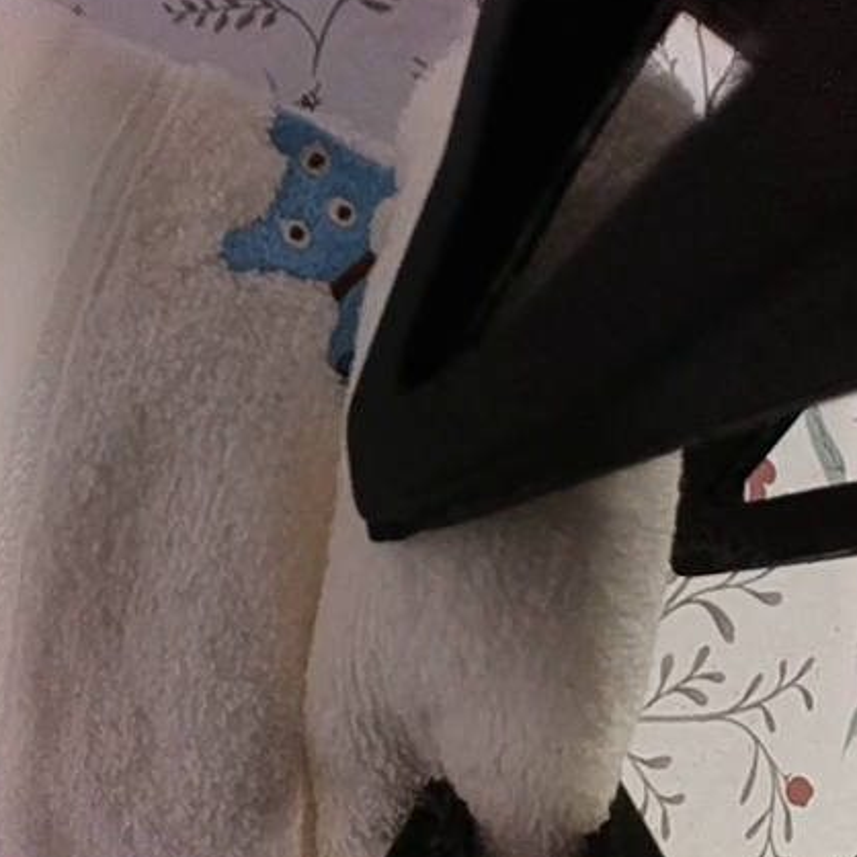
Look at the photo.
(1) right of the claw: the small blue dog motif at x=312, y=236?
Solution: no
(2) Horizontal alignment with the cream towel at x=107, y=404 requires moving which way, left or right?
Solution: left
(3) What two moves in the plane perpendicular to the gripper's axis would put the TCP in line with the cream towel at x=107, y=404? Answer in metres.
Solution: 0.063 metres to the left; 0.053 metres up
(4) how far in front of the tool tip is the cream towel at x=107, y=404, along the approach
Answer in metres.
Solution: around 0.024 metres
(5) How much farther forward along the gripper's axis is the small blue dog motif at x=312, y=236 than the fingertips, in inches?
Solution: around 2.1 inches
